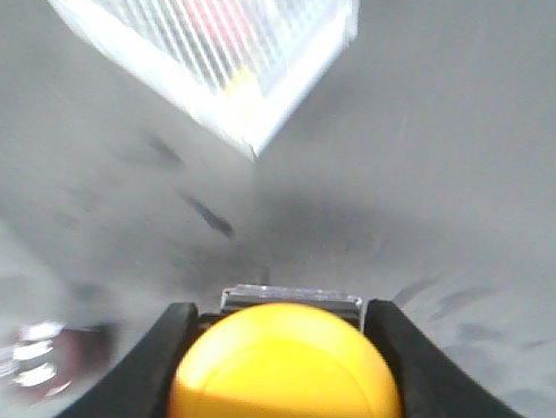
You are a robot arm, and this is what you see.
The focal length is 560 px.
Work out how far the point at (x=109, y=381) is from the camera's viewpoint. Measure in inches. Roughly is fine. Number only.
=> 3
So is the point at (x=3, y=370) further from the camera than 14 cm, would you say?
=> yep
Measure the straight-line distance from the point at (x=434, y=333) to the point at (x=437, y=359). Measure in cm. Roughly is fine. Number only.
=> 20
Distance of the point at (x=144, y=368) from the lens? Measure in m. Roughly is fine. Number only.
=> 0.09
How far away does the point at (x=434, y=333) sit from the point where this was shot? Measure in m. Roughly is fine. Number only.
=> 0.28
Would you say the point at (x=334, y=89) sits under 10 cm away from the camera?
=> nope
